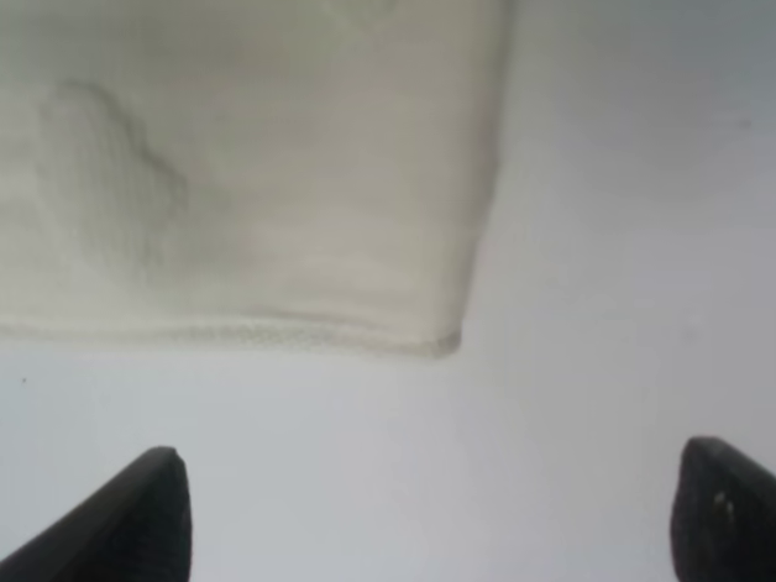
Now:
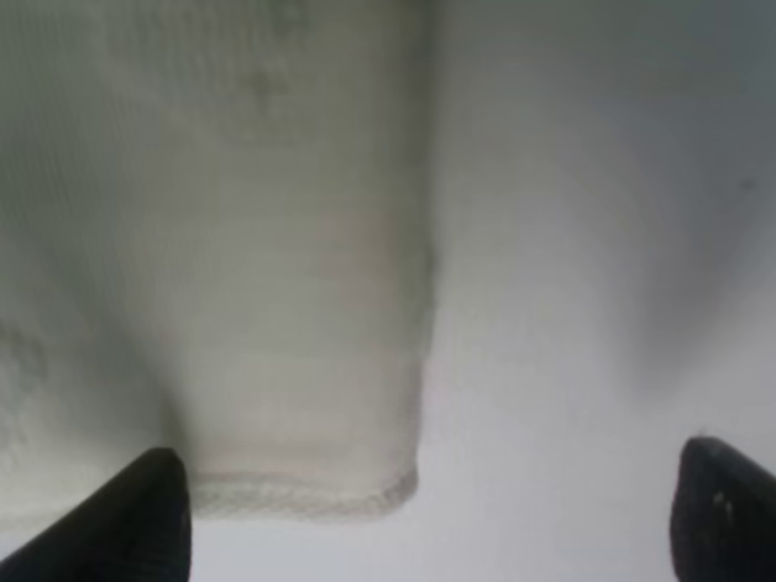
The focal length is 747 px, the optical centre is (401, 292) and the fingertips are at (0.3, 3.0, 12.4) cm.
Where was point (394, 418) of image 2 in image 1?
[451, 279]
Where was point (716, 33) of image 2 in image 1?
out of view
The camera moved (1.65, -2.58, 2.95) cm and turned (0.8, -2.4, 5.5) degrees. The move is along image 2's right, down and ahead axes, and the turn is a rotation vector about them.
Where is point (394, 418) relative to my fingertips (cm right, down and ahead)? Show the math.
Match in image 1: (451, 279)
Lens distortion: small
With the camera's turn undone = (451, 279) rotated by (-0.8, 2.4, -5.5) degrees = (481, 283)
Parallax in y = 283 − 418 = -135 px
Pixels from centre = 283 − 292 = -9 px
Depth = (focal length × move down − pixels from centre × move ahead) / parallax = (747 × (-2.58) − (-9) × 2.95) / (-135) = (-1927.26 − (-26.55)) / (-135) = -1900.71 / (-135) = 14.1 cm
Right of the camera = (x − centre x) × depth / focal length = (394 − 401) × 14.1 / 747 = -0.1 cm
Down from the camera = (y − centre y) × depth / focal length = (418 − 292) × 14.1 / 747 = 2.4 cm
Offset = (right, down, depth) − fingertips = (-0.1, 2.4, 14.1) − (0.3, 3.0, 12.4) = (-0.4, -0.6, 1.7) cm
Between the fingers? no
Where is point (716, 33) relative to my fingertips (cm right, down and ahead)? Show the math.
Match in image 1: out of view, so can't triangulate
Depth ≈ 10.8 cm
Right of the camera = (x − centre x) × depth / focal length = (716 − 401) × 10.8 / 747 = 4.6 cm
Down from the camera = (y − centre y) × depth / focal length = (33 − 292) × 10.8 / 747 = -3.7 cm
Offset = (right, down, depth) − fingertips = (4.6, -3.7, 10.8) − (0.3, 3.0, 12.4) = (4.3, -6.7, -1.6) cm
Between the fingers? no
